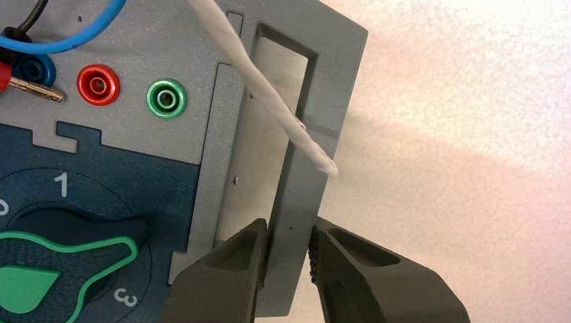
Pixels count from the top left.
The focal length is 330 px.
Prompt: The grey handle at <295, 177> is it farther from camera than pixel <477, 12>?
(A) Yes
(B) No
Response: (B) No

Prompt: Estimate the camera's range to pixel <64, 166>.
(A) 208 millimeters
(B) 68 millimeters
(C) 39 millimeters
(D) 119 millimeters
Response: (D) 119 millimeters

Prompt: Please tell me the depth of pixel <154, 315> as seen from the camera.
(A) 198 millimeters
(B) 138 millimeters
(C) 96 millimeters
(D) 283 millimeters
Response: (B) 138 millimeters

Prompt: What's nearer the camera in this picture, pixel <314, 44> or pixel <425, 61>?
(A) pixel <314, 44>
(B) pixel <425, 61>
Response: (A) pixel <314, 44>

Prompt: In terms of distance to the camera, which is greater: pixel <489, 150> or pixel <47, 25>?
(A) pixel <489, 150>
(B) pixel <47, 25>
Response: (A) pixel <489, 150>

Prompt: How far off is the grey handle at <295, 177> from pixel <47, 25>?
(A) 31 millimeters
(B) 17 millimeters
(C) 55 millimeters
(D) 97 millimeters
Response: (D) 97 millimeters

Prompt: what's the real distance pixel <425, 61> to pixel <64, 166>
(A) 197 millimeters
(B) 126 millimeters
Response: (A) 197 millimeters

